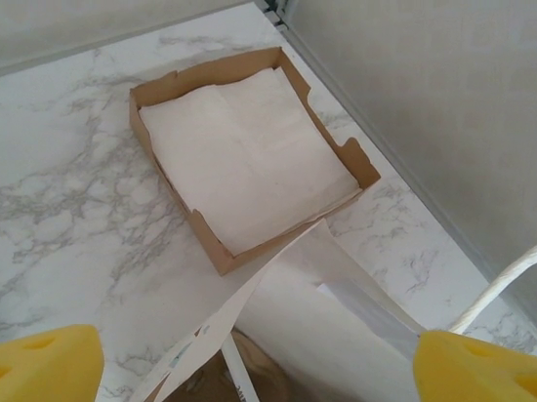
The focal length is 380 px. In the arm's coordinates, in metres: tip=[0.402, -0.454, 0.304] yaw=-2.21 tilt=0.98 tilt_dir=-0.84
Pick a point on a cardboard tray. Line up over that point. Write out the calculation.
Cardboard tray: pixel (206, 74)
Going straight down, the gripper lands at: (169, 386)
Gap right in the picture: about 0.002 m
Gap up in the picture: about 0.331 m
Picture right, in the arm's axes = (cos(yaw), sin(yaw)) = (cos(-2.21), sin(-2.21)) = (-0.597, -0.803)
Picture up, in the arm's axes = (-sin(yaw), cos(yaw)) = (0.803, -0.597)
Move = gap right * picture right + gap up * picture up = 0.002 * (-0.597, -0.803) + 0.331 * (0.803, -0.597) = (0.265, -0.199) m
New position = tip + move = (0.402, -0.454) + (0.265, -0.199) = (0.667, -0.653) m
Length of the move = sqrt(0.265^2 + (-0.199)^2) = 0.331 m
Lined up before moving (within 0.02 m)? 0.331 >= 0.02, so no
